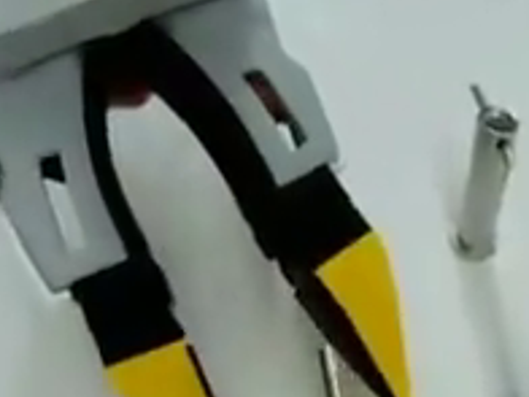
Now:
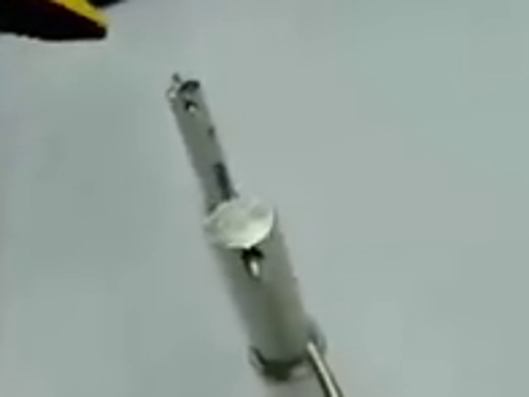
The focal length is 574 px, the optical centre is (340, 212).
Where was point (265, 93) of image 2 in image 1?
[502, 99]
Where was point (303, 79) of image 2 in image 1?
out of view
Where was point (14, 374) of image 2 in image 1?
hidden
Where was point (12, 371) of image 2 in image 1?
hidden
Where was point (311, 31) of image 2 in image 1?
out of view
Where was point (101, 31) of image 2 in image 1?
moved
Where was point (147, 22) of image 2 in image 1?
out of view
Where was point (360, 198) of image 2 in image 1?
out of view
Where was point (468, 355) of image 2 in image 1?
out of view
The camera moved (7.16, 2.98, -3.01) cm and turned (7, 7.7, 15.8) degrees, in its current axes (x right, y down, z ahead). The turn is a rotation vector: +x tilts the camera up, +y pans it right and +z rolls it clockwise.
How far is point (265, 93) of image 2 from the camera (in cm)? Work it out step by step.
Match in image 1: (502, 99)
Lens distortion: too large to triangulate
Estimated depth ~ 31.6 cm
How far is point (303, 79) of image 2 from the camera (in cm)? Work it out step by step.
Match in image 1: out of view, so can't triangulate
Estimated depth ~ 32.1 cm
